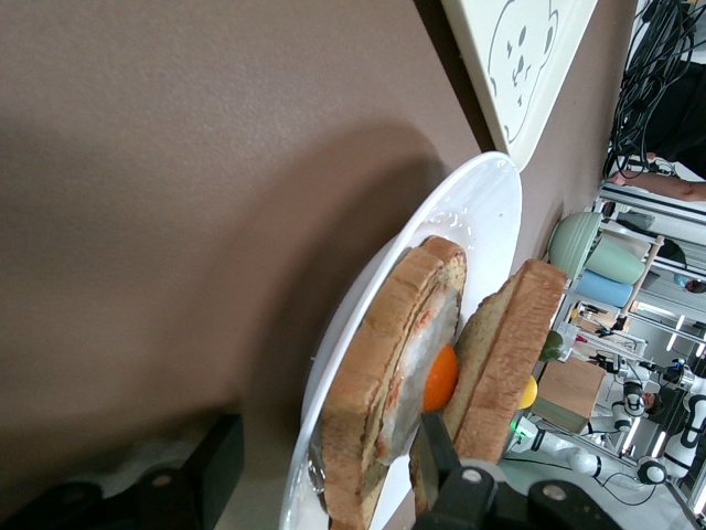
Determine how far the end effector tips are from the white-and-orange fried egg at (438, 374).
Roughly 6.0 centimetres.
